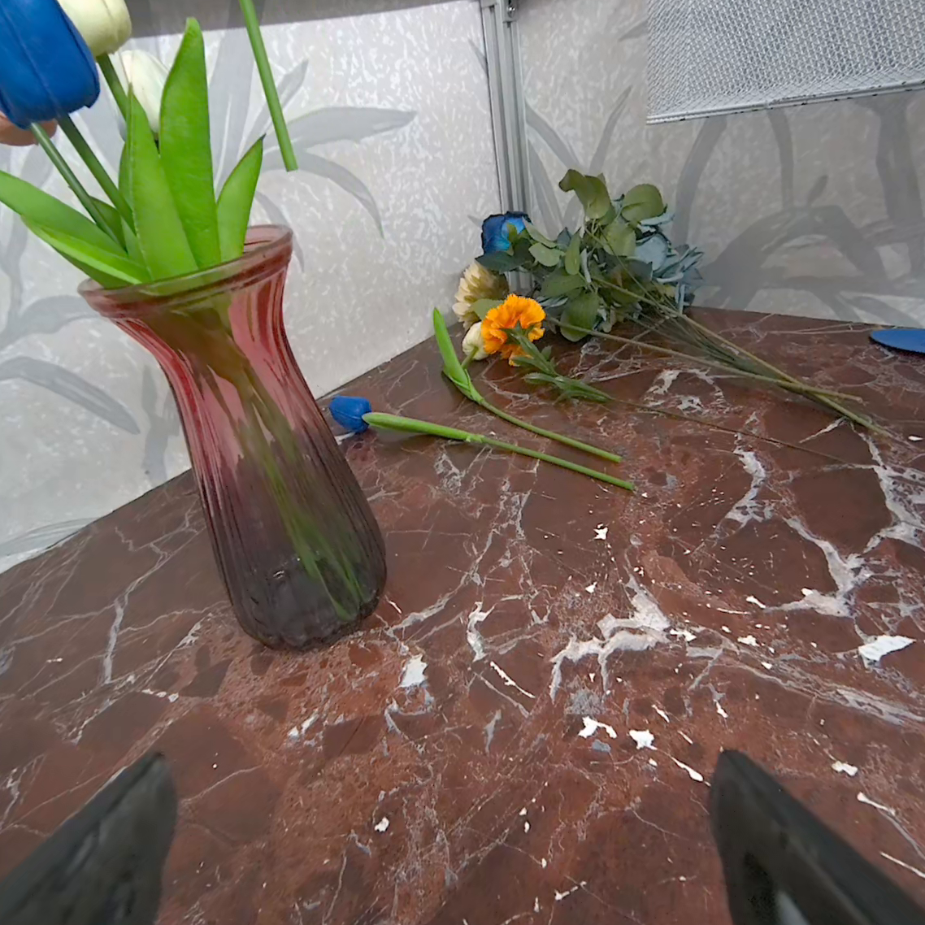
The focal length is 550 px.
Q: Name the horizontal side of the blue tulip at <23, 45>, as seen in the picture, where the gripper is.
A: Right
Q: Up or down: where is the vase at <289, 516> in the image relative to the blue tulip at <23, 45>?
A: Down
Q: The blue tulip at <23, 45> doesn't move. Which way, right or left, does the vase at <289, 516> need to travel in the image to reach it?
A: Left
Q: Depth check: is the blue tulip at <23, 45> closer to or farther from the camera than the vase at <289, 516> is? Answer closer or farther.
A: Closer
